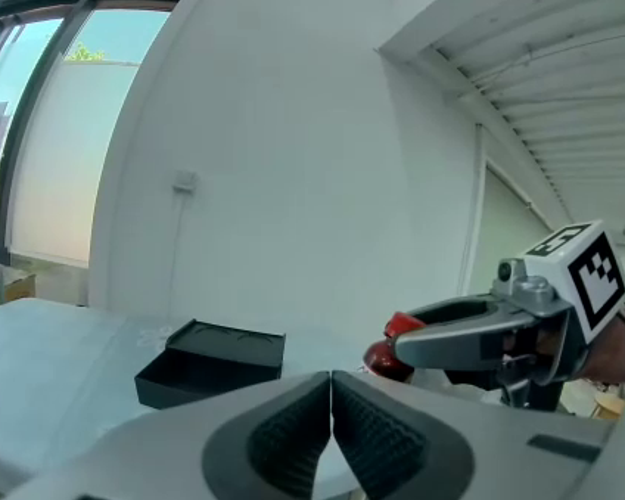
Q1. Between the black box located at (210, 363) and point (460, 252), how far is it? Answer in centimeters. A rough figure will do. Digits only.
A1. 177

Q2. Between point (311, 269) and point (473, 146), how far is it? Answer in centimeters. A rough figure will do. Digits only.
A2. 175

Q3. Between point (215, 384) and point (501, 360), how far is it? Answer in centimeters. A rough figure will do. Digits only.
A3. 49

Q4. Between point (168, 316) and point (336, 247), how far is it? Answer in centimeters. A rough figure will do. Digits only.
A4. 87

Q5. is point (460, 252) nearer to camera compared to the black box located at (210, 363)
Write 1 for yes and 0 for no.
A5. 0

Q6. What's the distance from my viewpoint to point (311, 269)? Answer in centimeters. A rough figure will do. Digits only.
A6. 110

